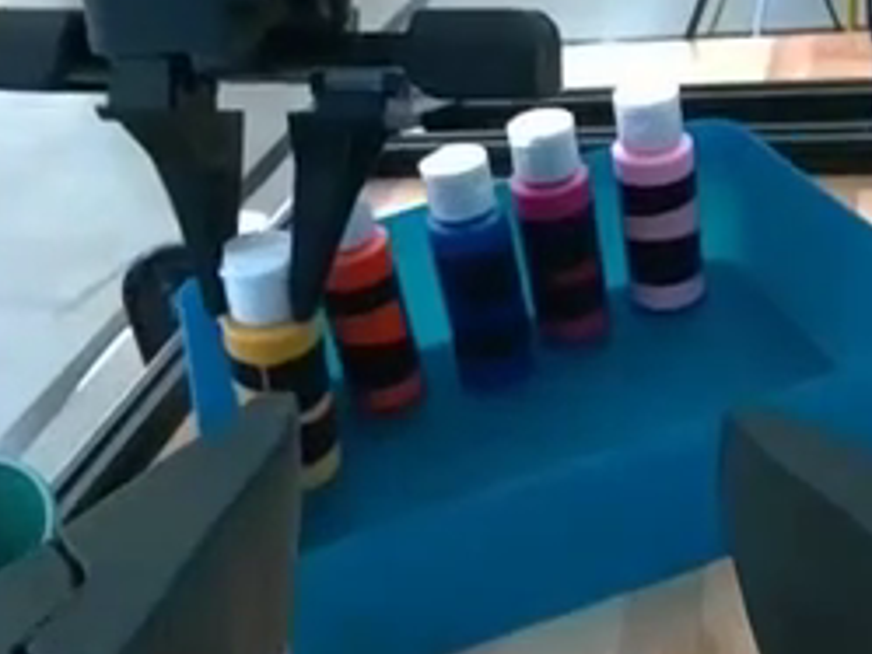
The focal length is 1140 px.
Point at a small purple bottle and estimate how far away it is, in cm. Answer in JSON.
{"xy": [653, 152], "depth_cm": 46.3}
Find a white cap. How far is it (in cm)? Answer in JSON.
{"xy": [544, 131], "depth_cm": 45.3}
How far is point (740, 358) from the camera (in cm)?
46.5
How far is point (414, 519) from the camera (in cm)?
33.0
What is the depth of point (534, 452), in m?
0.444
